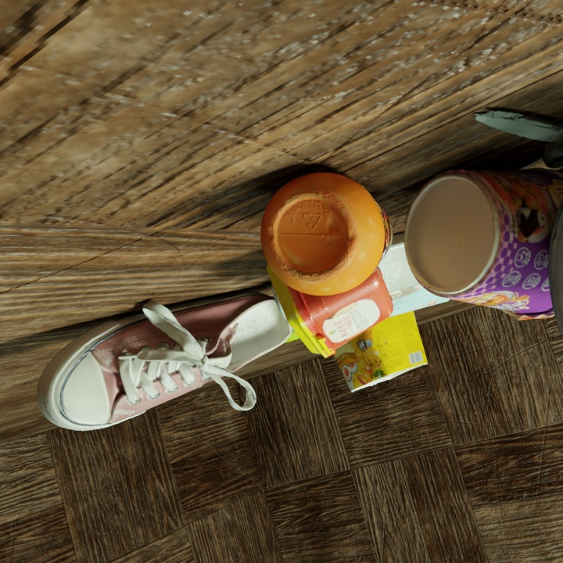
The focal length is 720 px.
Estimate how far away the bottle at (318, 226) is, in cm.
43.5
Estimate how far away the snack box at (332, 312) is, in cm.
57.4
